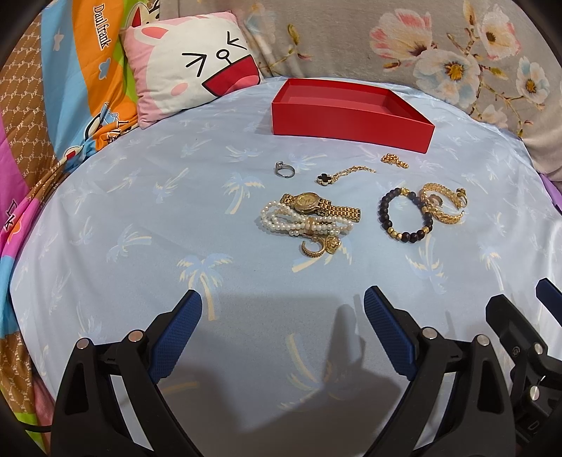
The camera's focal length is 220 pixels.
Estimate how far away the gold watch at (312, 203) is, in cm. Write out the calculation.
Physical size ≈ 6.9 cm
Edge pixels: (281, 198), (360, 211)
Size in the image = √((360 - 281)² + (211 - 198)²) = 80 px
Distance from the camera = focal length × physical size / size in the image = 220 × 6.9 / 80 = 19.0 cm
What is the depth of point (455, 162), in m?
0.259
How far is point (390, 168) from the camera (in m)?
0.234
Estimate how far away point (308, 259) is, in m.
0.151
